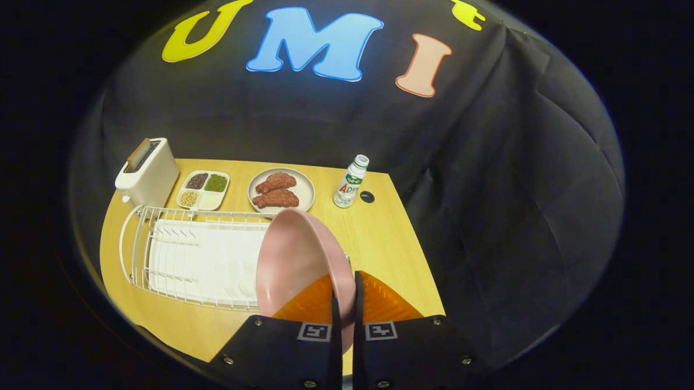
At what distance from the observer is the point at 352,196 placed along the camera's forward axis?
555mm

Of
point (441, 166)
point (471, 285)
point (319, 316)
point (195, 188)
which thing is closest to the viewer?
point (319, 316)

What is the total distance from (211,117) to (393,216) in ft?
2.433

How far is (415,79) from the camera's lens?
49.2cm

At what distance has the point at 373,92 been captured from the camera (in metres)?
0.525

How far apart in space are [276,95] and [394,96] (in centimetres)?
38.0

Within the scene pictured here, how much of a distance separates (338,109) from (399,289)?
641mm

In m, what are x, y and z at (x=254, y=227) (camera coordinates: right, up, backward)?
(-0.236, -0.095, -0.439)

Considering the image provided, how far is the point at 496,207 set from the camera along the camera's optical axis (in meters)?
0.576

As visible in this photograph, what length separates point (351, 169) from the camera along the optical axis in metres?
0.496

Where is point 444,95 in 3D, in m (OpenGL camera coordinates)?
(0.363, 0.432, -0.552)

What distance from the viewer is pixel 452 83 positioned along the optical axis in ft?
1.651

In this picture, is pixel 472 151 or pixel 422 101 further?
pixel 472 151

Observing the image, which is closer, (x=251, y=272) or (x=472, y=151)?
(x=251, y=272)

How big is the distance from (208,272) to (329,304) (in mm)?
408

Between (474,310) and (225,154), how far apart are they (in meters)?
1.266

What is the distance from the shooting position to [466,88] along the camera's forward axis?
1.713ft

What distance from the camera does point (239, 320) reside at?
0.867ft

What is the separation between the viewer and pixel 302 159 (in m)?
0.696

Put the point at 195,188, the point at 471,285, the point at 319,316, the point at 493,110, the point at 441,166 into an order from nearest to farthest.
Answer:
the point at 319,316, the point at 195,188, the point at 493,110, the point at 471,285, the point at 441,166

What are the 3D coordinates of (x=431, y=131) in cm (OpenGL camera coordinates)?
(35.1, 30.6, -69.7)

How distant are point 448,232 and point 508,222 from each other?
31.6cm

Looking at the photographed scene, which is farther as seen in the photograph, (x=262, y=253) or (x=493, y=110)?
(x=493, y=110)
